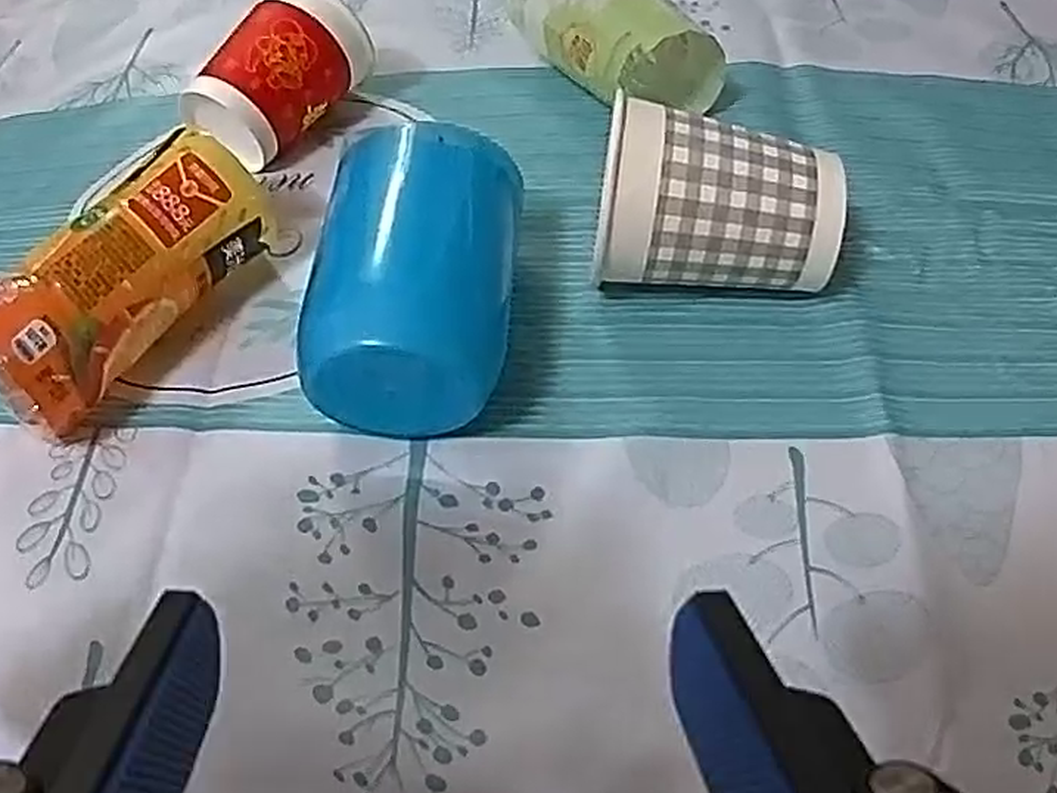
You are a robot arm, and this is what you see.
Operator: If the red paper cup at x=297, y=50 tows the checked paper cup at x=706, y=204 behind it, which way is the pair heading in the image, left or right?
[A] right
[B] left
Robot: B
Operator: From the camera's view, which of right or left makes the statement 'the blue plastic cup at x=412, y=277 lies to the ___ of the checked paper cup at x=706, y=204' true?
[A] right
[B] left
Robot: B
Operator: To centre the red paper cup at x=297, y=50 in the photo, should the camera be panned right or left?
[A] right
[B] left
Robot: B
